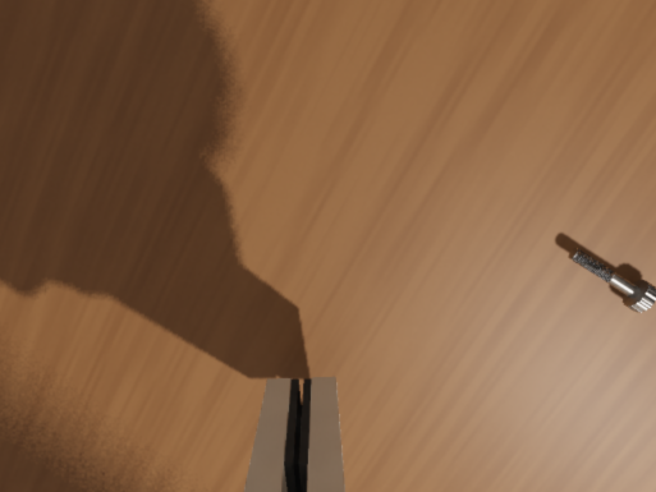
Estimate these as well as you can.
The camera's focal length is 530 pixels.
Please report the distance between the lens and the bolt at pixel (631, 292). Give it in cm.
It's roughly 12 centimeters from the lens.
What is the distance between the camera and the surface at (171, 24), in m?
It's roughly 0.12 meters from the lens.
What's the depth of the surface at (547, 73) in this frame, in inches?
Approximately 5 inches.
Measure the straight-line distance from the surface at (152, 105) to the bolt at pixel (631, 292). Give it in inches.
Looks like 5 inches.
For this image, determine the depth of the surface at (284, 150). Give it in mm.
Estimated at 123 millimeters.
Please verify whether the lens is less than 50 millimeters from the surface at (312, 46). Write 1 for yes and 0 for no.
0
